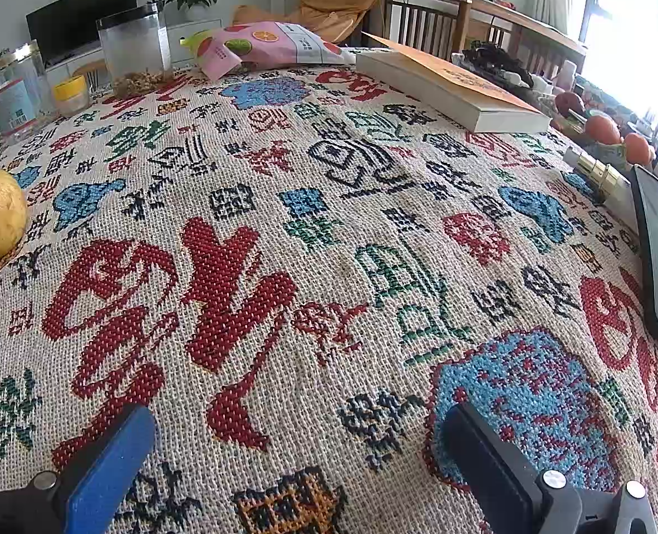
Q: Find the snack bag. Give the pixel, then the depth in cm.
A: x=264, y=45, 34 centimetres
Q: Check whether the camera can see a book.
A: yep
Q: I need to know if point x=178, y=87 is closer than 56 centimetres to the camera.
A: yep
